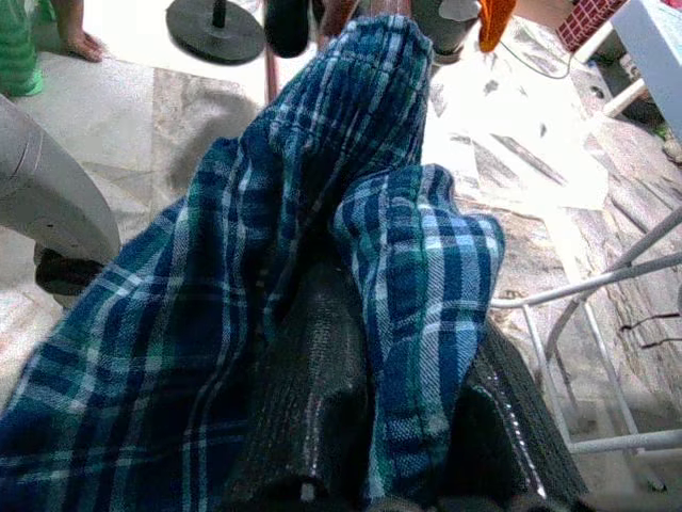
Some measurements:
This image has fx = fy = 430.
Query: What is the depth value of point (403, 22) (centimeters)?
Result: 8.8 centimeters
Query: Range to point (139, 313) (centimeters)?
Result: 7.1 centimeters
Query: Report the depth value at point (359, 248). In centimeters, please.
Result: 7.2 centimeters
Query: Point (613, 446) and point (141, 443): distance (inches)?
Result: 40.2 inches
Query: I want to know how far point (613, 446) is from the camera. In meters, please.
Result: 0.843 meters
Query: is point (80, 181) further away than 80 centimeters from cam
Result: no
